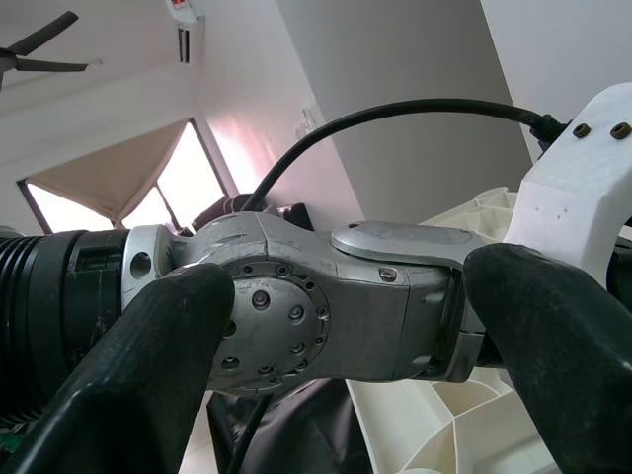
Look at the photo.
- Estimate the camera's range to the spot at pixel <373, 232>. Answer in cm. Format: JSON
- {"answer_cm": 14.4}
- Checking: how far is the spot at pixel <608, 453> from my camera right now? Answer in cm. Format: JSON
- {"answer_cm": 6.0}
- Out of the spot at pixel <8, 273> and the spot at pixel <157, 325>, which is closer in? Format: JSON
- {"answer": "spot at pixel <157, 325>"}
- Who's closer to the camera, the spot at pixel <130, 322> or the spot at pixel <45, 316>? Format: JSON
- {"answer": "spot at pixel <130, 322>"}
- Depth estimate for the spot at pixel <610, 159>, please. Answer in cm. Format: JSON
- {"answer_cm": 11.0}
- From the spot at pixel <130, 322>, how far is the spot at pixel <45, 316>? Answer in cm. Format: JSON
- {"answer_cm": 6.8}
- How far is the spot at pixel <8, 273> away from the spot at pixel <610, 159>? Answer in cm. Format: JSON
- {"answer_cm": 17.5}
